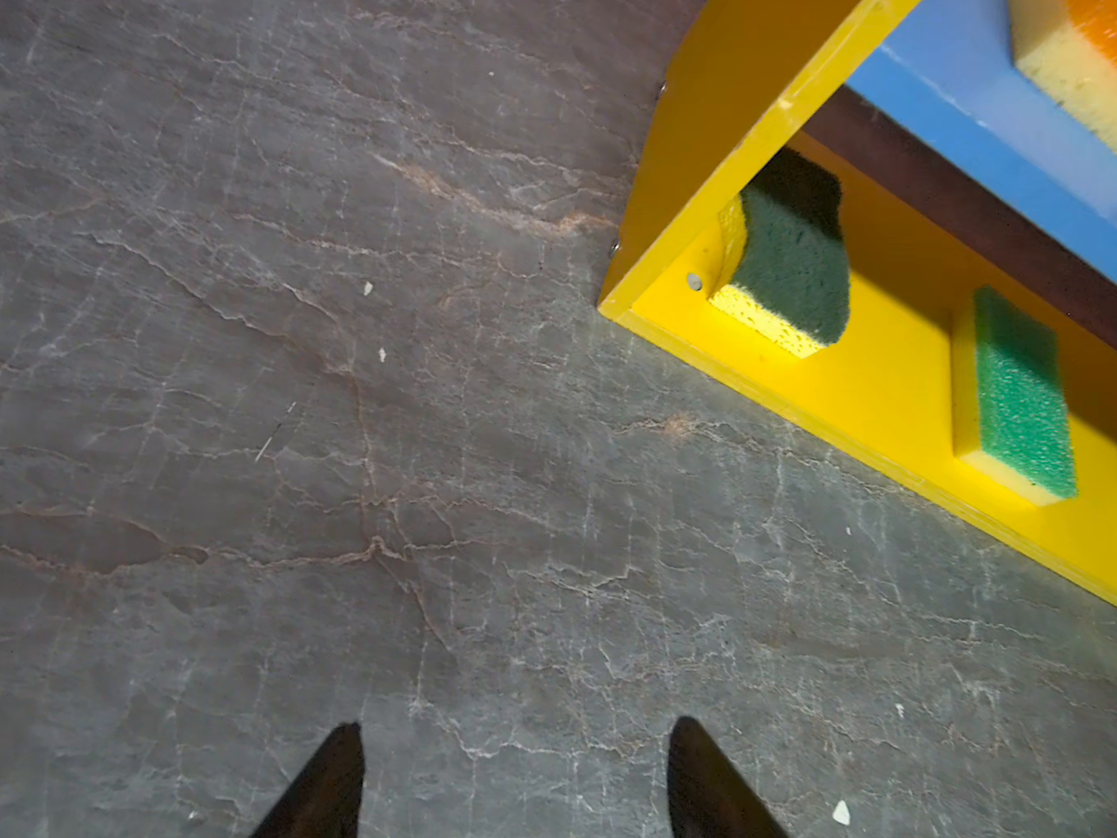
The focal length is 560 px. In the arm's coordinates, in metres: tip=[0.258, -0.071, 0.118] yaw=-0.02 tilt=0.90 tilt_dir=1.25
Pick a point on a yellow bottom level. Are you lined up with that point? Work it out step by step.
Yellow bottom level: pixel (868, 392)
Where the gripper would land, going straight down: (395, 715)
Gap right in the image ≈ 0.250 m
Gap up in the image ≈ 0.148 m
Image right, in the arm's axes = (cos(yaw), sin(yaw)) = (cos(-0.02), sin(-0.02)) = (1.000, -0.020)
Image up, in the arm's axes = (-sin(yaw), cos(yaw)) = (0.020, 1.000)
Move = gap right · image right + gap up · image up = 0.250 · (1.000, -0.020) + 0.148 · (0.020, 1.000) = (0.253, 0.143) m
Target = tip + move = (0.258, -0.071) + (0.253, 0.143) = (0.511, 0.072) m
Length of the move = √(0.253² + 0.143²) = 0.291 m
Lined up (within 0.02 m)? 0.291 ≥ 0.02, so no
